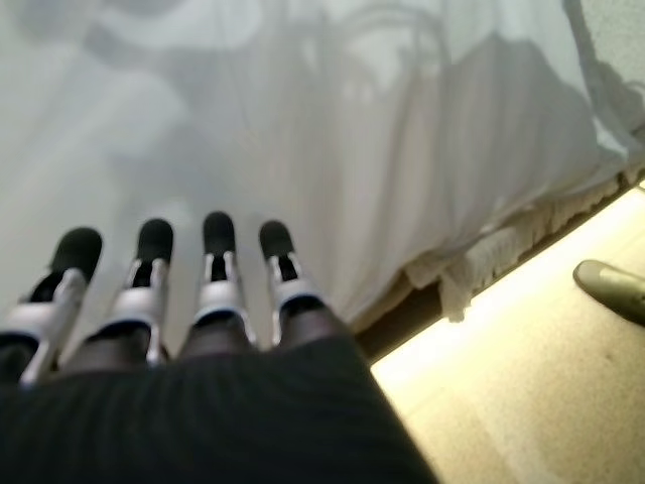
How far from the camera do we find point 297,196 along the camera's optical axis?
16.9 cm

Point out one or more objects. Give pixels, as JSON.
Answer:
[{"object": "pale cream fringe", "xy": [475, 267]}]

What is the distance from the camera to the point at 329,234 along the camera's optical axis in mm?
178

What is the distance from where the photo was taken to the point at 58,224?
14.9 cm

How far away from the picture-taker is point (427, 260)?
22.7 cm

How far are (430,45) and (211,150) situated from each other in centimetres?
14.0

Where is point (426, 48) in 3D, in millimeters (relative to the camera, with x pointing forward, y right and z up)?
(185, 73, 100)

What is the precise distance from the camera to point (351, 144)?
0.577 feet

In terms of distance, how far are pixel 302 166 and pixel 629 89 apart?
0.332m

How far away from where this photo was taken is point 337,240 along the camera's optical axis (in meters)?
0.180

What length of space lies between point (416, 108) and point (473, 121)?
0.152ft

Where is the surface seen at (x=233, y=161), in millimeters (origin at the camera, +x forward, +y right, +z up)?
(159, -34, 31)

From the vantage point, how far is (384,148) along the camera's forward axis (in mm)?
177

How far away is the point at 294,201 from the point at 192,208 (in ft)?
0.170

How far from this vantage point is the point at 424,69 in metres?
0.184
